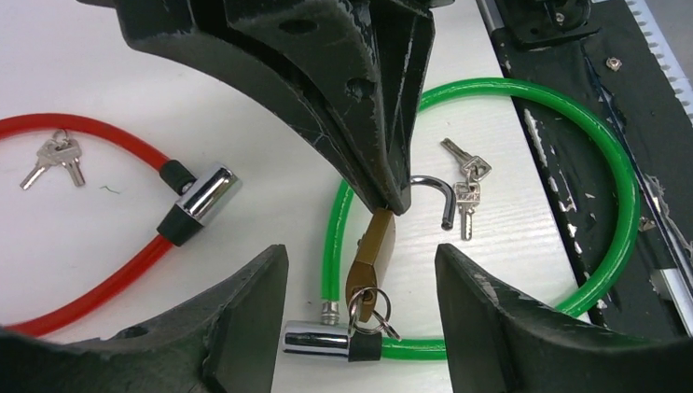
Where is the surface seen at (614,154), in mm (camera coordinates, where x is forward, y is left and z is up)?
(265, -183, 29)

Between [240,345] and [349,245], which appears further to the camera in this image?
[349,245]

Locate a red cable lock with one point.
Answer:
[113, 284]

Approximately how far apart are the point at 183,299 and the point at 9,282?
0.124 m

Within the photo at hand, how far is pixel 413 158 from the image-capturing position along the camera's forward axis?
0.290m

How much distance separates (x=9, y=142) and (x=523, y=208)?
390 mm

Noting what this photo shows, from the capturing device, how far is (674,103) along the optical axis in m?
0.282

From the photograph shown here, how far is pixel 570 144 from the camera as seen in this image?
282 mm

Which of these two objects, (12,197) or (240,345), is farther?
(12,197)

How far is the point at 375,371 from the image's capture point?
243 millimetres

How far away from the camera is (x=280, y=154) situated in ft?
0.985

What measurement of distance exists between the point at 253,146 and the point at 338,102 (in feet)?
0.657

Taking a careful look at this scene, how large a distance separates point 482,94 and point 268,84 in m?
0.232

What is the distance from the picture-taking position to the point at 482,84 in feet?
0.967

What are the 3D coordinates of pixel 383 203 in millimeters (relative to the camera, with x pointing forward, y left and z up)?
(165, -15, -3)

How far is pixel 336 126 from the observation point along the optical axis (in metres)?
0.131

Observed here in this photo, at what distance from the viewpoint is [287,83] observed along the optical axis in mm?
109
